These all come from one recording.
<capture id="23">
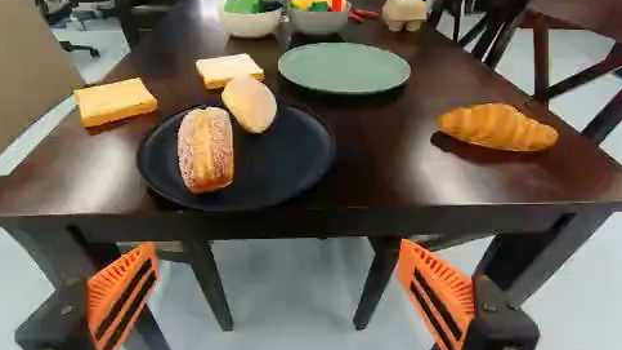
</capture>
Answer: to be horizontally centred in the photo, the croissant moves left.
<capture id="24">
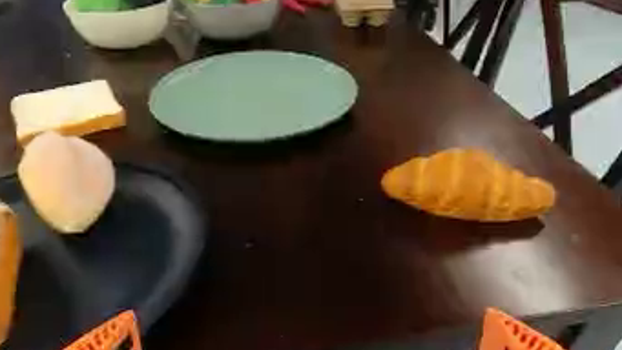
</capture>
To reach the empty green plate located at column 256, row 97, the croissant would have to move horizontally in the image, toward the left.
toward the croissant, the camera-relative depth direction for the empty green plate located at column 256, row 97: closer
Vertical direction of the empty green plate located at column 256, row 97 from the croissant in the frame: up
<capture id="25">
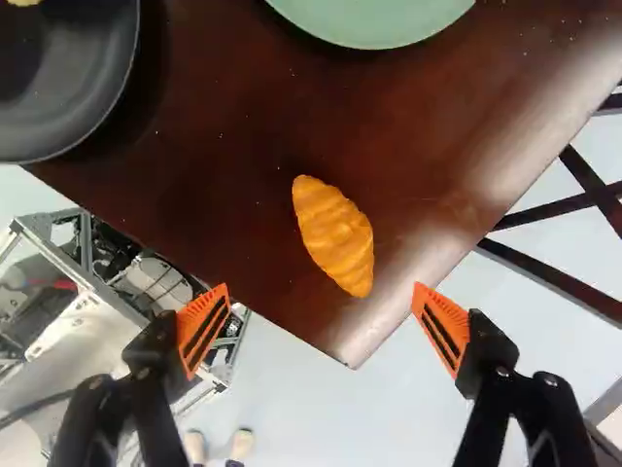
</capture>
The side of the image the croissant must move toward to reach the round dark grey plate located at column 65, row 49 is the left.
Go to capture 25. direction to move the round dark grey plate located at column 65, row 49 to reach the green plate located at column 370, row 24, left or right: right
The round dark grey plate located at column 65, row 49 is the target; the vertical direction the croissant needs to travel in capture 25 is up.
